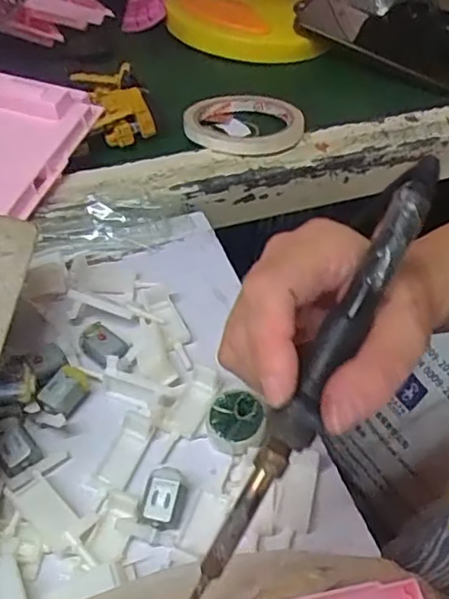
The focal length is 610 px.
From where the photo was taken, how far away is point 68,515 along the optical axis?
0.957 feet

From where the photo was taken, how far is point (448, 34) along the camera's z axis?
649mm

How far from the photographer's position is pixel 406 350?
23.3 cm

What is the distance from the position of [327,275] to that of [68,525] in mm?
171

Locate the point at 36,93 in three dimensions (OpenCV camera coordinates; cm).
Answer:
(-14.0, -15.4, 46.1)

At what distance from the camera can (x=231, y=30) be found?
1.971 feet

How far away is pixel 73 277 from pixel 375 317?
0.230 m

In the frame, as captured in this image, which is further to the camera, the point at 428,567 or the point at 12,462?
the point at 428,567

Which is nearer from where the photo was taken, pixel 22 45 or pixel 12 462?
pixel 12 462

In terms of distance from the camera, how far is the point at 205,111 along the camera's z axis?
533 millimetres

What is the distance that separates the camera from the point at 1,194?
485 millimetres

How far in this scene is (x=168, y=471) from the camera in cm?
30.4

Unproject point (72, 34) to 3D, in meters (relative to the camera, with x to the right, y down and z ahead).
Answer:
(-0.152, -0.266, 0.621)

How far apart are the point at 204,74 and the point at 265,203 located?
21.2 centimetres

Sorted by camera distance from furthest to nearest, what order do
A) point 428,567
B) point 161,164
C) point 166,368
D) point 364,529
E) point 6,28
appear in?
point 6,28 > point 161,164 > point 428,567 > point 166,368 > point 364,529

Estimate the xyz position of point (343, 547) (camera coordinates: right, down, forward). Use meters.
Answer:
(0.058, 0.122, 0.297)

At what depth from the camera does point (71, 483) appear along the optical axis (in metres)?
0.315

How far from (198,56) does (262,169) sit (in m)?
0.222

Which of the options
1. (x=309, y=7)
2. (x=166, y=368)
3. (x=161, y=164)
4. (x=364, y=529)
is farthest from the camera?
(x=309, y=7)

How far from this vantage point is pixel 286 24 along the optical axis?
0.610m

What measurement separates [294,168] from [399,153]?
9.7cm

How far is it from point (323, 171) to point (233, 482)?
0.275 meters

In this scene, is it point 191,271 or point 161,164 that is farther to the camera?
point 161,164
